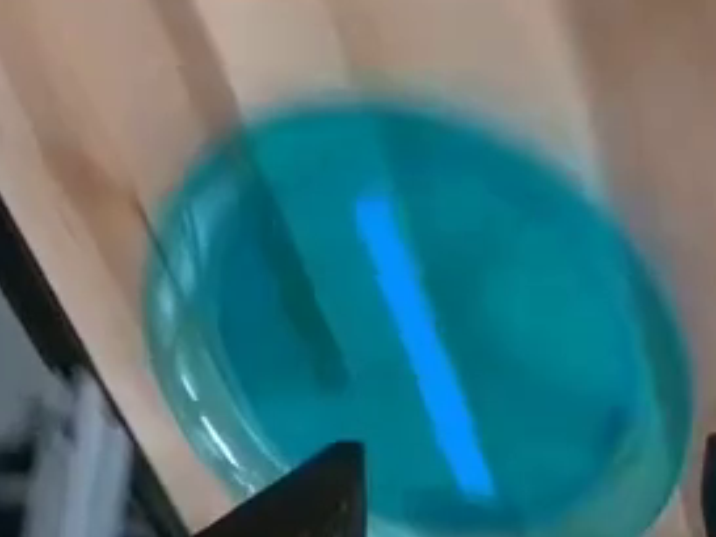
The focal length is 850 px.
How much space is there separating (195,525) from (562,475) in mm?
148

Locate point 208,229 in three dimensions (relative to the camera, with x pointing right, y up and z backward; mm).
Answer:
(-43, 11, -258)

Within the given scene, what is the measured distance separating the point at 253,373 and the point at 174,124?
81 millimetres

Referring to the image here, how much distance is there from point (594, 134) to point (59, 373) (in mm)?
208

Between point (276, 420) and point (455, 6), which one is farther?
point (276, 420)

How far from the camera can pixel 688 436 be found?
222 mm

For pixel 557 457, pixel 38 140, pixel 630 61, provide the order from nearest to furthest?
pixel 630 61
pixel 557 457
pixel 38 140

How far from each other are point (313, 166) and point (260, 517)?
161 millimetres

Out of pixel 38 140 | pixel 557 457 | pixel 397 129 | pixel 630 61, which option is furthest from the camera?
pixel 38 140

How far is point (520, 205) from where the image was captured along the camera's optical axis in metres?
0.214

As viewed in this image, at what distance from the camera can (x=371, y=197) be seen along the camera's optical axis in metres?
0.229

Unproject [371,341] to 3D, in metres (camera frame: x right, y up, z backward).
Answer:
(0.005, -0.022, -0.251)

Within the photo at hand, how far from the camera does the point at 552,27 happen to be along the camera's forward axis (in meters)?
0.193

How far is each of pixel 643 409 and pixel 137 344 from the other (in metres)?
0.165

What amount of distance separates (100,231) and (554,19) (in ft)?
0.509

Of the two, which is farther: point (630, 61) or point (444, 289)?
point (444, 289)

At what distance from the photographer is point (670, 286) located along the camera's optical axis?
8.15 inches

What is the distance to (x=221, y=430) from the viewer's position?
0.293 m

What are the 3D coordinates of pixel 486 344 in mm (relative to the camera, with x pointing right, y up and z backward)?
(36, -21, -235)

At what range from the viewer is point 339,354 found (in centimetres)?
25.8

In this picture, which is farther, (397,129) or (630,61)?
(397,129)

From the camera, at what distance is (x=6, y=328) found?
1.021 feet

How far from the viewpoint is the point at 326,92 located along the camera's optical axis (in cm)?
22.3
